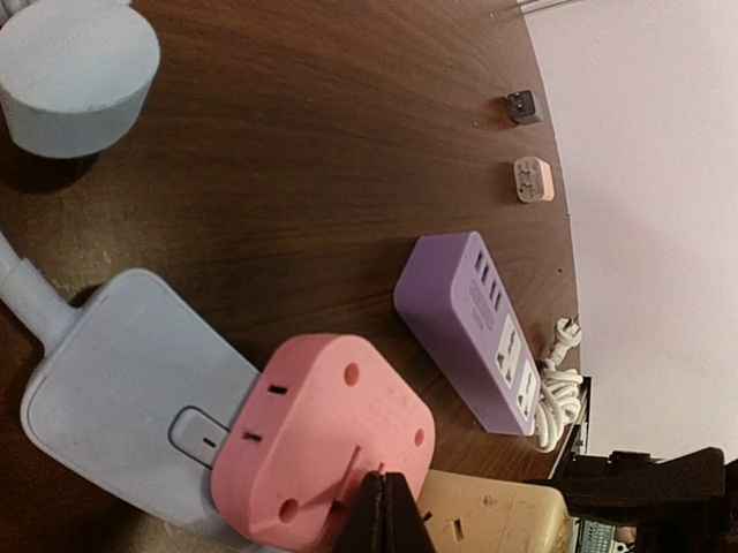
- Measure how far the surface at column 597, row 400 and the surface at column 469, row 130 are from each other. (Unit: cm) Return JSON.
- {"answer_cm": 59.2}
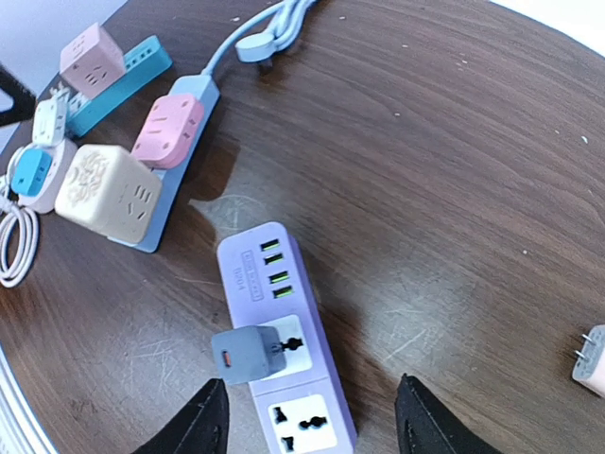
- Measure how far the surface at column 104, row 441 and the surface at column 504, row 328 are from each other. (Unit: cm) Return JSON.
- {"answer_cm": 34.0}
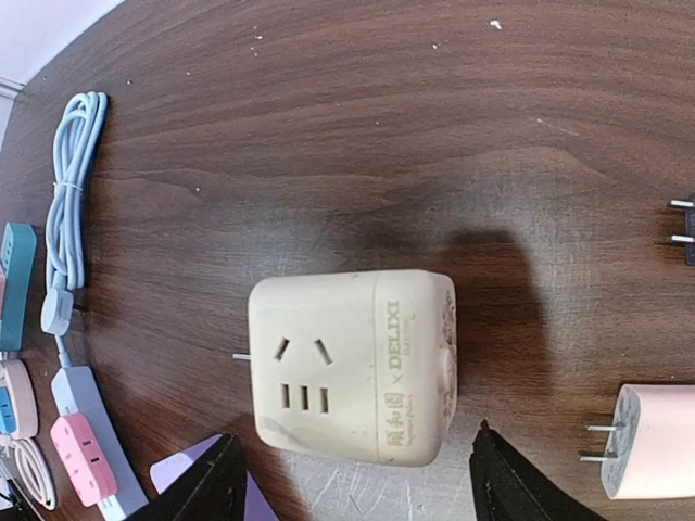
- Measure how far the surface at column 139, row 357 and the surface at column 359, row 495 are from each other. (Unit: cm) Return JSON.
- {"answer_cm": 16.5}
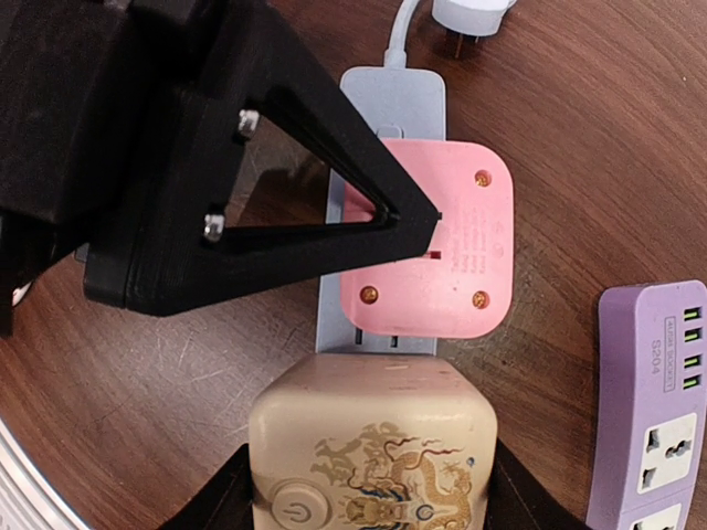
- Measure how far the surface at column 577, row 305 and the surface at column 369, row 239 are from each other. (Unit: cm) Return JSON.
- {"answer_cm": 11.7}
